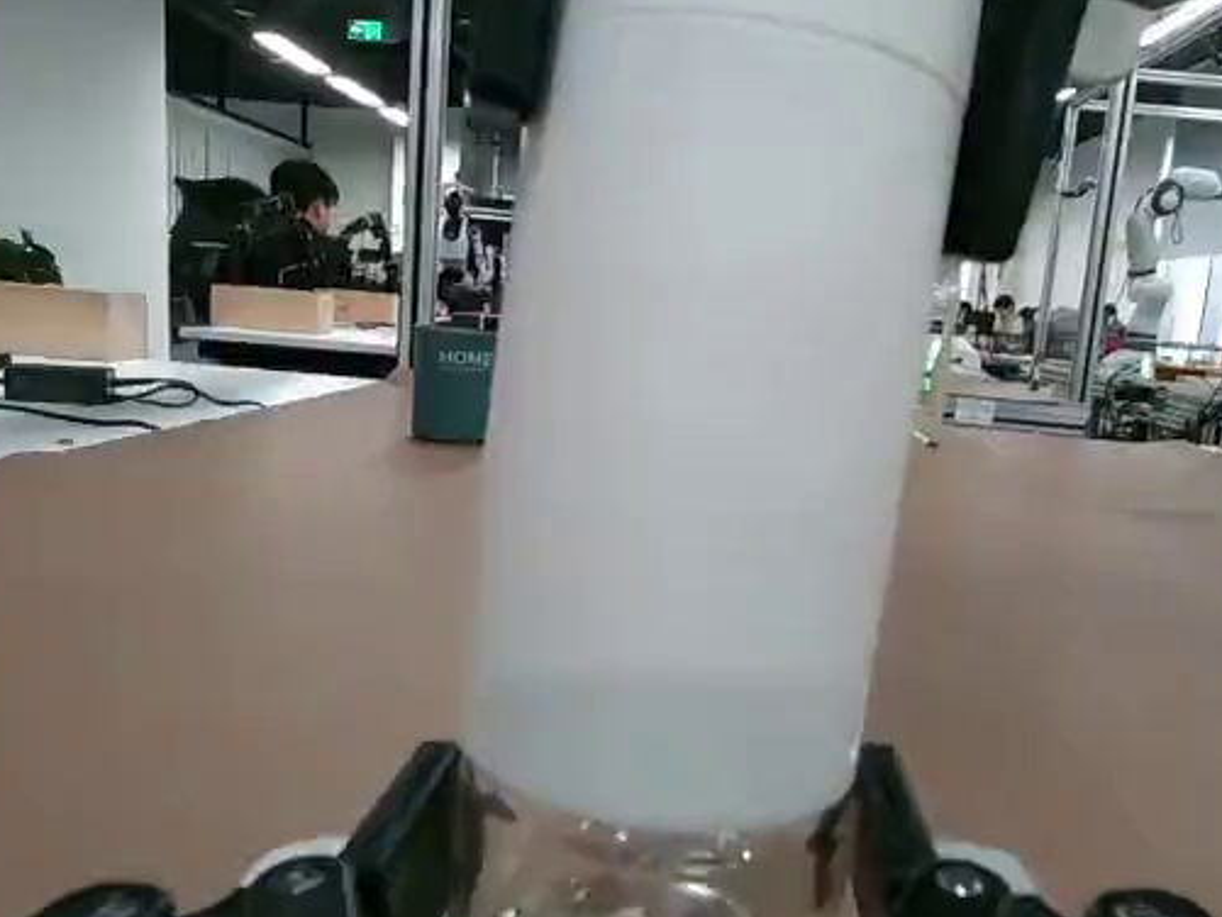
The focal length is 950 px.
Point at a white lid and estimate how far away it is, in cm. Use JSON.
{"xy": [708, 337], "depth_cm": 11.1}
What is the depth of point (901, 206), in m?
0.116
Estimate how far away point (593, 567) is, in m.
0.115
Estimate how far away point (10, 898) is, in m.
0.202
